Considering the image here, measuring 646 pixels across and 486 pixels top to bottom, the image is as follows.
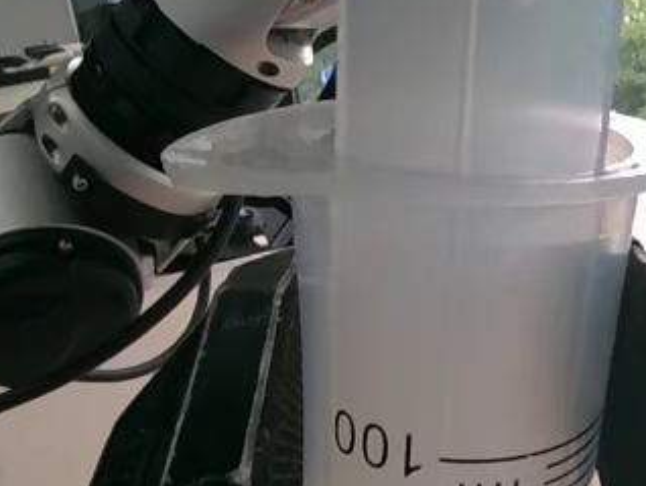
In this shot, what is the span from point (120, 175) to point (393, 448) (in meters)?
0.179

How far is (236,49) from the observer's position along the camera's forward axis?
0.734 ft

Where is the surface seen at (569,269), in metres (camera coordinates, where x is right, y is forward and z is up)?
(0.023, 0.072, -0.002)

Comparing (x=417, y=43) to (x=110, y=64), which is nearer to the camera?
(x=417, y=43)

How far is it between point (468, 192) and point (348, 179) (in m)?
0.011

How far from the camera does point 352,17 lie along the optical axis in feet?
0.231

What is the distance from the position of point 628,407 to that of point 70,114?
20.4cm

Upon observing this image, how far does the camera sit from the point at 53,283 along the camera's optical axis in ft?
0.756

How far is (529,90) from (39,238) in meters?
0.191

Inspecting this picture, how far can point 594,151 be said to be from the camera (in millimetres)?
71

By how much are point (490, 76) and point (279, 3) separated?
156 millimetres

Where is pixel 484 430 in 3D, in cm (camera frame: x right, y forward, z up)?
(1.6, 7.7, -1.8)

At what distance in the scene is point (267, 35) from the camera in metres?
0.221

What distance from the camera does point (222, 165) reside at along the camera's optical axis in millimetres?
75

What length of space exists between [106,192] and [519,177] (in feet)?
0.632

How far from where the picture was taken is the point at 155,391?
0.070m

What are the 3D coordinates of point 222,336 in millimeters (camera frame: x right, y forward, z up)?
(-9, 76, -9)

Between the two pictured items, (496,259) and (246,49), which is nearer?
(496,259)

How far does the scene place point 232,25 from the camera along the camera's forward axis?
0.718ft

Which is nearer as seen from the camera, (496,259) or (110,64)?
(496,259)

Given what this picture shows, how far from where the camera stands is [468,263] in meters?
0.072
